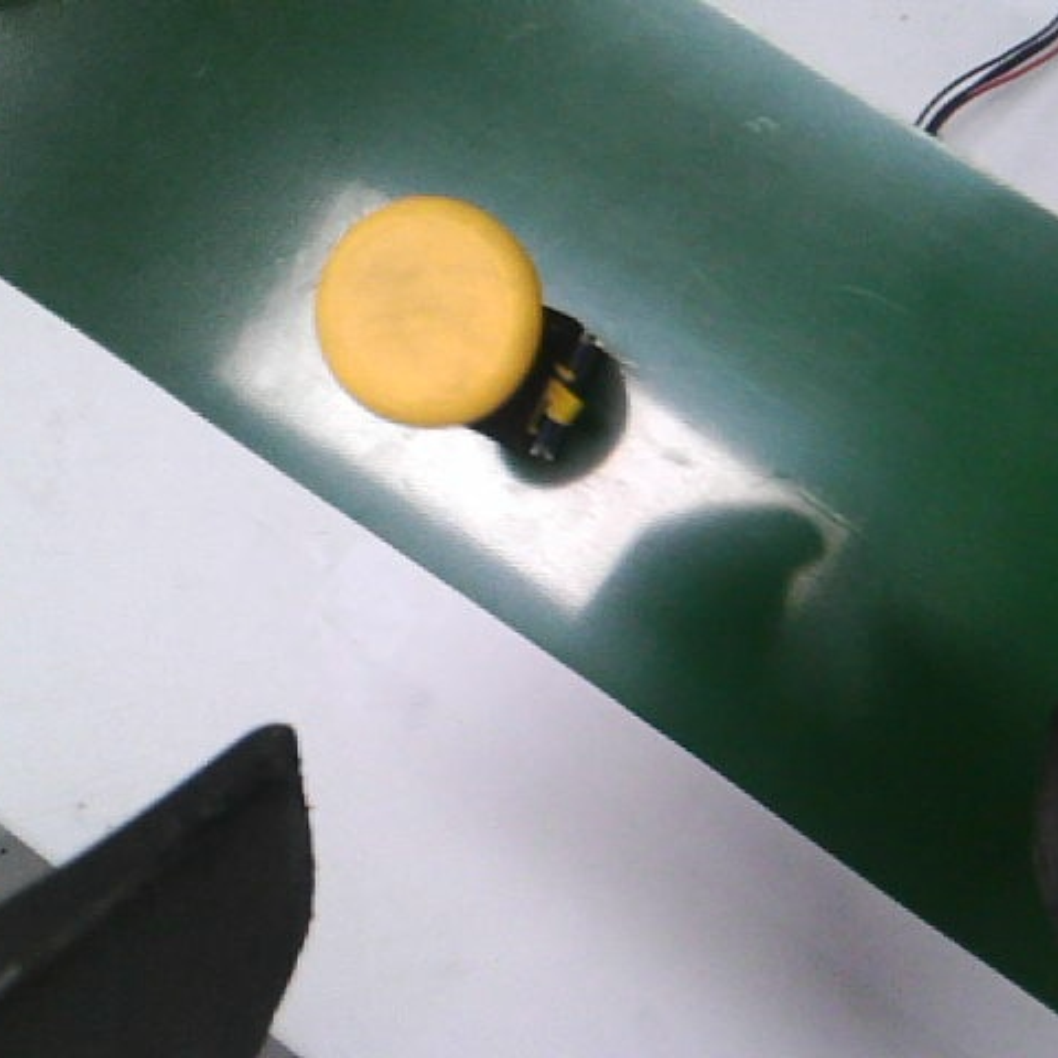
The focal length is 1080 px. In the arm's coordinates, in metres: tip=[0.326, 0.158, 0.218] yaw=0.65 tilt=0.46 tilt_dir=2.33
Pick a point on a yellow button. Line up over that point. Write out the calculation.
Yellow button: at (426, 292)
Where the gripper would land: (722, 698)
Error right in the picture ≈ -0.037 m
Error up in the picture ≈ 0.065 m
Picture right, in the arm's axes = (cos(yaw), sin(yaw)) = (cos(0.65), sin(0.65)) = (0.796, 0.605)
Picture up, in the arm's axes = (-sin(yaw), cos(yaw)) = (-0.605, 0.796)
Move = error right · picture right + error up · picture up = -0.037 · (0.796, 0.605) + 0.065 · (-0.605, 0.796) = (-0.069, 0.029) m
Target = tip + move = (0.326, 0.158) + (-0.069, 0.029) = (0.257, 0.187) m
Length of the move = √((-0.069)² + 0.029²) = 0.075 m
Lined up to begin with (within 0.02 m)? 0.075 ≥ 0.02, so no
